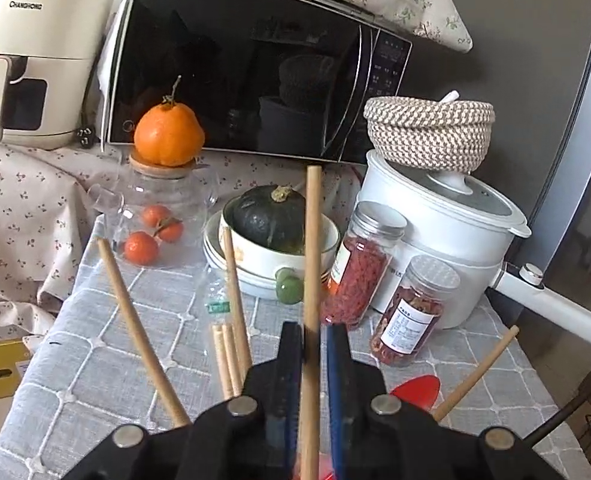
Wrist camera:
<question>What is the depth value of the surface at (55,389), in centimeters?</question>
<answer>Roughly 24.5 cm</answer>
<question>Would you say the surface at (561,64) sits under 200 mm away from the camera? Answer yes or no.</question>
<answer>No</answer>
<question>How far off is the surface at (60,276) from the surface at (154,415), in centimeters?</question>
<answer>Roughly 32.0 cm</answer>
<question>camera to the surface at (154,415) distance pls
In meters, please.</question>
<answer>Roughly 0.263 m</answer>
